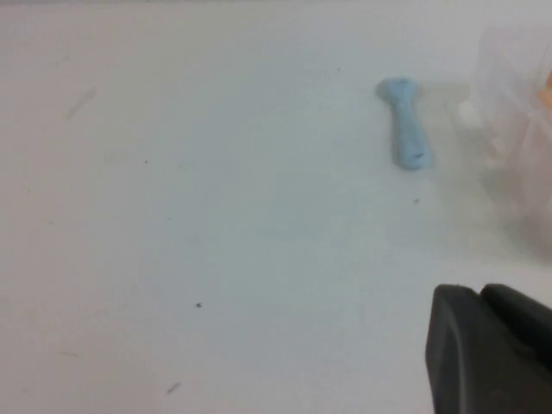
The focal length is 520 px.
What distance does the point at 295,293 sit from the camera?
303mm

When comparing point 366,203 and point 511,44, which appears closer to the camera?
point 366,203

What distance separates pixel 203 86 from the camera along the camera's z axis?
503 mm

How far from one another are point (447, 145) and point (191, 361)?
10.35 inches

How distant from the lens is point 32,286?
31.4 cm

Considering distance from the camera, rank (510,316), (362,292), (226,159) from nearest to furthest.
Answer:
(510,316), (362,292), (226,159)

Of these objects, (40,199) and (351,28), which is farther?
(351,28)

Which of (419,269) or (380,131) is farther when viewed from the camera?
(380,131)

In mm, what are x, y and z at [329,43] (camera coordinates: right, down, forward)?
(55, -184, 573)

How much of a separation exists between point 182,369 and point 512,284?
0.19 metres

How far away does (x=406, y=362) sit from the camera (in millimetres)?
269

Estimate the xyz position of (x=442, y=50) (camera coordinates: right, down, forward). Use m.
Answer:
(0.168, -0.165, 0.540)

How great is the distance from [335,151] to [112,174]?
172 millimetres

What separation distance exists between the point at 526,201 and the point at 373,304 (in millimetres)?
146

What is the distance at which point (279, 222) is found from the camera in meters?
0.35

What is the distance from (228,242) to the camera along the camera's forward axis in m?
0.34

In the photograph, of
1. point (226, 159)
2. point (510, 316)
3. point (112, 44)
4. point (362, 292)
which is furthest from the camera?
point (112, 44)

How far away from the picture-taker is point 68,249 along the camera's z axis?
33.8 centimetres

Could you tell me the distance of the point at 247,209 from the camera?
1.190 feet

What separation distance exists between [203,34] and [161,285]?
15.27 inches

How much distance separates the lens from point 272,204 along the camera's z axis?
0.36m

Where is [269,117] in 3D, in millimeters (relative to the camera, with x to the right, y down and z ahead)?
(-7, -82, 455)

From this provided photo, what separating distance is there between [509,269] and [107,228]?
0.26 meters
